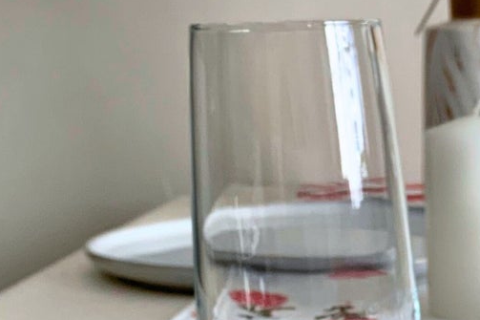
Kindly provide the distance between the tall tumbler at 302,223 and the white dinner plate at 175,263. Measure in cm.
35.6 centimetres
When you look at this picture and think about how far things are from the camera, which would you say is nearer, the white dinner plate at 175,263 or the tall tumbler?
the tall tumbler
